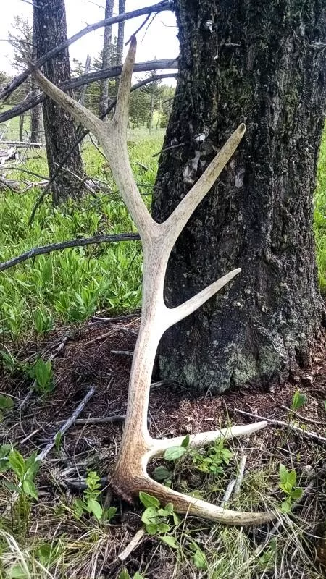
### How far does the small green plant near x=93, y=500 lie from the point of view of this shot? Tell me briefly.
The distance from the camera to the small green plant near x=93, y=500 is 45.8 inches.

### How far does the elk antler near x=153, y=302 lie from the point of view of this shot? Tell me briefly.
The distance from the camera to the elk antler near x=153, y=302 is 50.8 inches.

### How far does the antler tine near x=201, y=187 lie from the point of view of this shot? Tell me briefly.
The distance from the camera to the antler tine near x=201, y=187 is 50.5 inches.

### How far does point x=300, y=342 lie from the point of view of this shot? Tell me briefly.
The distance from the camera to point x=300, y=342 is 57.8 inches.

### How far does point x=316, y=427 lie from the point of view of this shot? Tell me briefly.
The distance from the camera to point x=316, y=427 is 53.5 inches.

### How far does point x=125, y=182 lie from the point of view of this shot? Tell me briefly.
The distance from the camera to point x=125, y=182 is 51.8 inches.

